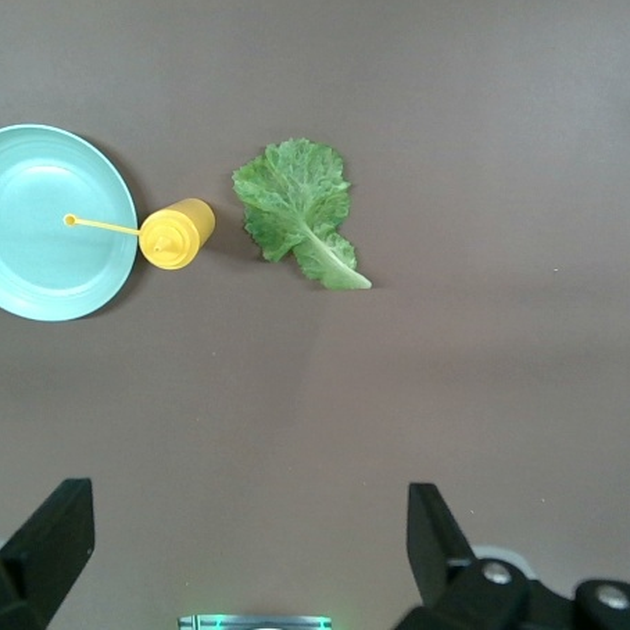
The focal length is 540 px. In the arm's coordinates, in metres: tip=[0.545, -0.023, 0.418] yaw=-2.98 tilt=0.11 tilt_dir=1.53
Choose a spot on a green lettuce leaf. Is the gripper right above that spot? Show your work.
Green lettuce leaf: at (292, 189)
Spot straight below the gripper: (285, 268)
Gap right in the image ≈ 0.009 m
Gap up in the image ≈ 0.084 m
Image right, in the arm's axes = (cos(yaw), sin(yaw)) = (cos(-2.98), sin(-2.98)) = (-0.987, -0.161)
Image up, in the arm's axes = (-sin(yaw), cos(yaw)) = (0.161, -0.987)
Move = gap right × image right + gap up × image up = 0.009 × (-0.987, -0.161) + 0.084 × (0.161, -0.987) = (0.005, -0.084) m
New position = tip + move = (0.545, -0.023) + (0.005, -0.084) = (0.550, -0.107) m
Distance to move = √(0.005² + (-0.084)²) = 0.084 m
Lined up (within 0.02 m)? 0.084 ≥ 0.02, so no
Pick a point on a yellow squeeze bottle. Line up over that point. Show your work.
Yellow squeeze bottle: at (174, 233)
Spot straight below the gripper: (285, 268)
Gap right in the image ≈ -0.081 m
Gap up in the image ≈ 0.054 m
Image right, in the arm's axes = (cos(yaw), sin(yaw)) = (cos(-2.98), sin(-2.98)) = (-0.987, -0.161)
Image up, in the arm's axes = (-sin(yaw), cos(yaw)) = (0.161, -0.987)
Move = gap right × image right + gap up × image up = -0.081 × (-0.987, -0.161) + 0.054 × (0.161, -0.987) = (0.089, -0.040) m
New position = tip + move = (0.545, -0.023) + (0.089, -0.040) = (0.634, -0.063) m
Distance to move = √(0.089² + (-0.040)²) = 0.098 m
Lined up before the move (within 0.02 m)? 0.098 ≥ 0.02, so no
